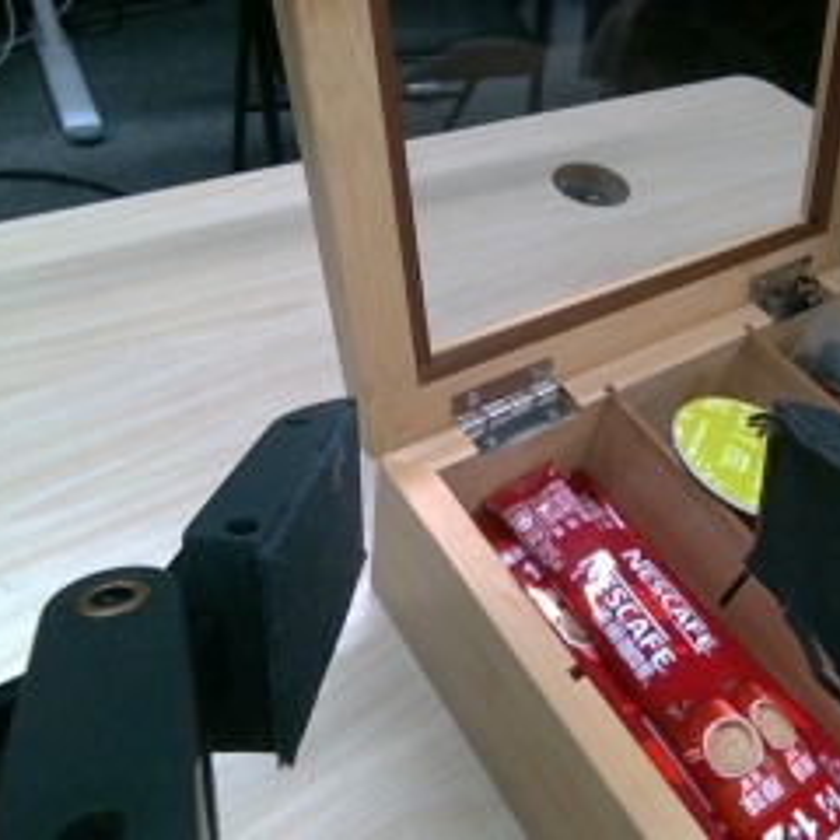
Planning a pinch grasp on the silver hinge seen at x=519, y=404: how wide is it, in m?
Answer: approximately 0.018 meters
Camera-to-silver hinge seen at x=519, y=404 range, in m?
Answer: approximately 0.238 meters
